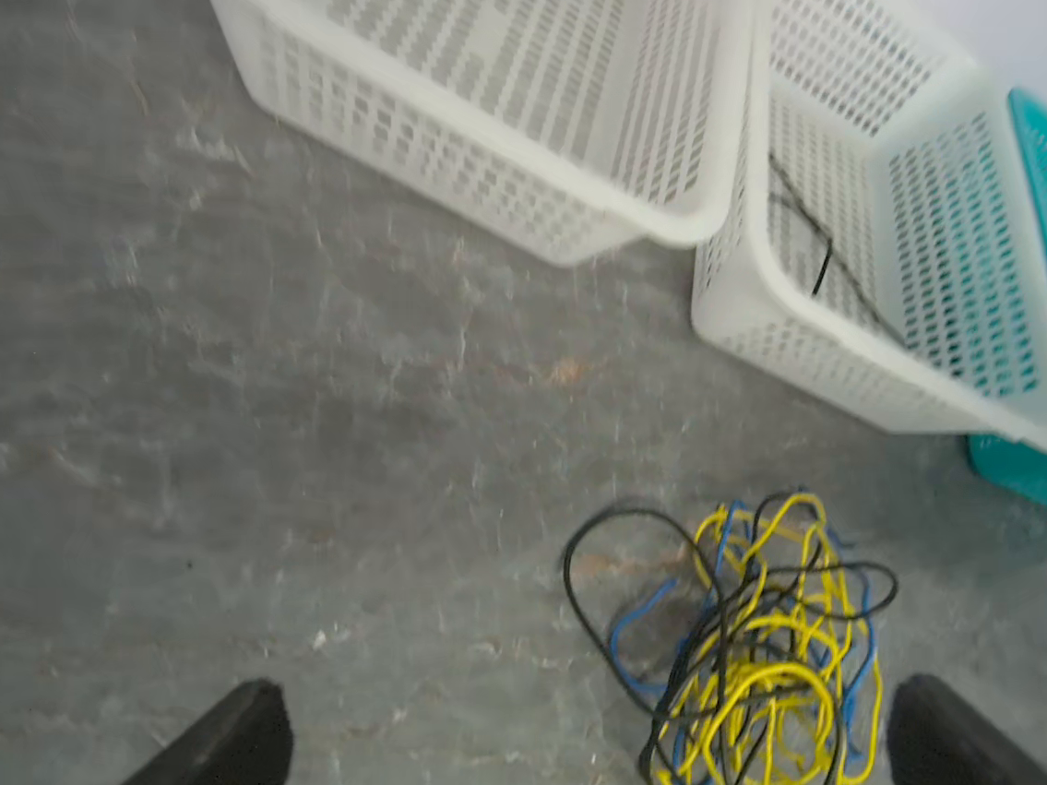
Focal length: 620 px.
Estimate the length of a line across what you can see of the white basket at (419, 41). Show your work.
True size ≈ 26.6 cm
Edges: (228, 41), (748, 41)
Size in the image = 748 − 228 = 520 px
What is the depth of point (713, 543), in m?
0.36
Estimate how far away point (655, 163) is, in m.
0.36
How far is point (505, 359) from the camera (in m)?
0.34
